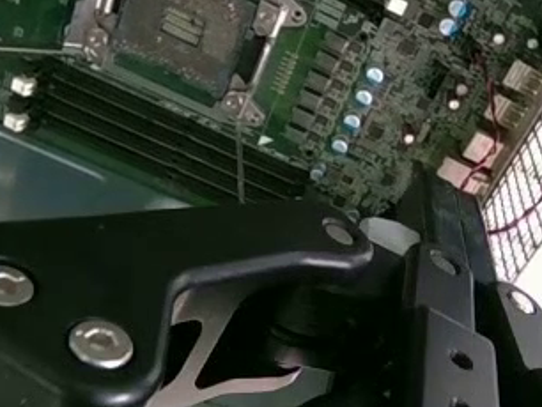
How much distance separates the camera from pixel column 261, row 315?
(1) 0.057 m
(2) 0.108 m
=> (2)
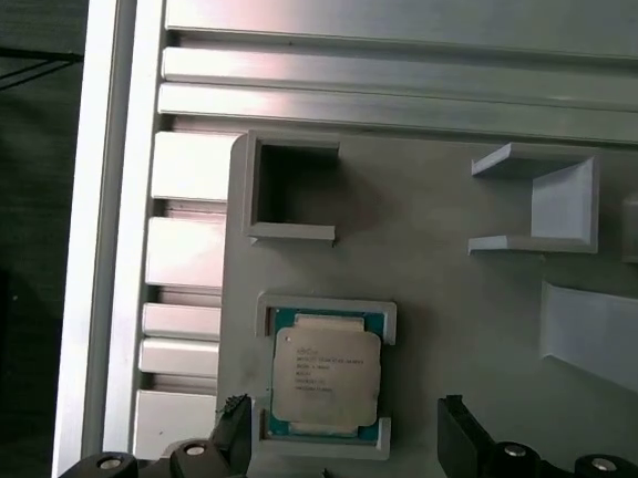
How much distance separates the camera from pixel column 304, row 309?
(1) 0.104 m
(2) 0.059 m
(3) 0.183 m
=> (3)
